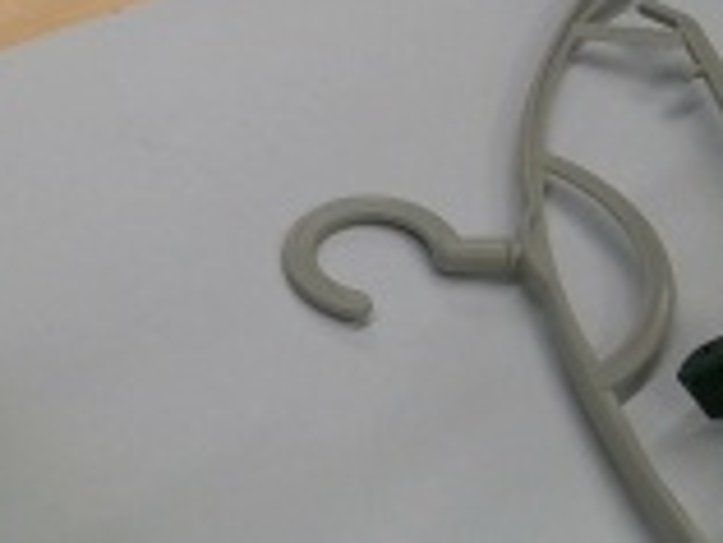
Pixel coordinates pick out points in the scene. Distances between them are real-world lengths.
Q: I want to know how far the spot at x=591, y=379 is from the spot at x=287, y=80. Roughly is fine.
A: About 8 inches.
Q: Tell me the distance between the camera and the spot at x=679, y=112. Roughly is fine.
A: About 18 inches.
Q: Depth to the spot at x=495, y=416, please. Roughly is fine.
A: About 13 inches.
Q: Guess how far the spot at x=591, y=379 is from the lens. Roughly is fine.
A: About 13 inches.
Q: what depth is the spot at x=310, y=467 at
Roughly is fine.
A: About 12 inches.
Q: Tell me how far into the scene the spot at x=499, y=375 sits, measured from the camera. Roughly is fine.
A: About 13 inches.
